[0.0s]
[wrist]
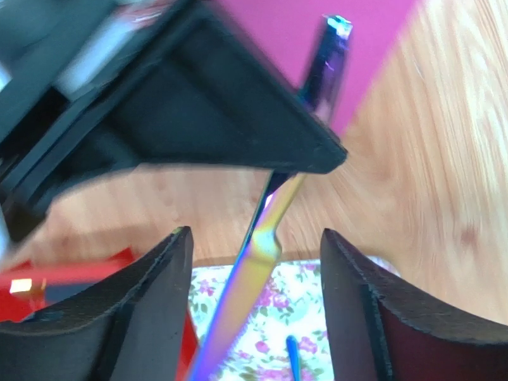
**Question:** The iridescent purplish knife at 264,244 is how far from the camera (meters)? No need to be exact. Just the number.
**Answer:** 0.19

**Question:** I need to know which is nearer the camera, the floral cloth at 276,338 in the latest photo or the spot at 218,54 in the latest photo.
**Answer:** spot at 218,54 in the latest photo

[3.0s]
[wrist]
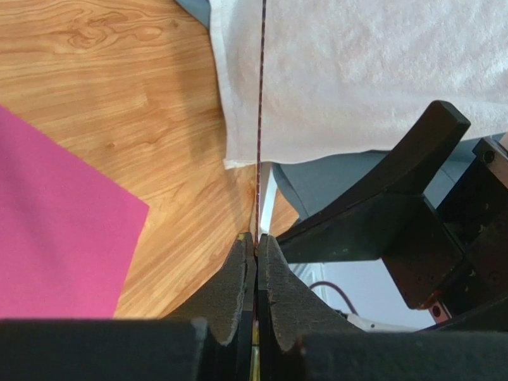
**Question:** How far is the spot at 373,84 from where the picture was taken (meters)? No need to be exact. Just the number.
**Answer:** 0.45

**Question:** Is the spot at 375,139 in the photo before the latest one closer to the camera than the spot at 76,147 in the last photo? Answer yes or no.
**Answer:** yes

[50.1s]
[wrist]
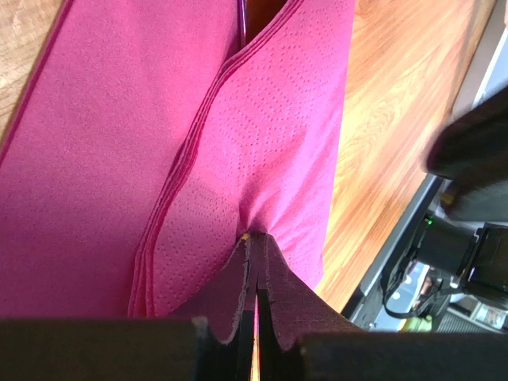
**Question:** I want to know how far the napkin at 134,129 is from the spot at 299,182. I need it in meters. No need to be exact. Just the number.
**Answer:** 0.07

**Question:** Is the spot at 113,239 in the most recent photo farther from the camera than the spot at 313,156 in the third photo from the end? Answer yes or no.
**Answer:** no

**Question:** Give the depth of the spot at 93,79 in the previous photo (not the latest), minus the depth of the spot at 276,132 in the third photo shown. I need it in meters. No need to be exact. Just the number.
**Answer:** 0.25

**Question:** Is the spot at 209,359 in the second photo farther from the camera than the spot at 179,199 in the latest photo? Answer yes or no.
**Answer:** no

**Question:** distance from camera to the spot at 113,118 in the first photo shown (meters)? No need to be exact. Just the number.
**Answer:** 0.15

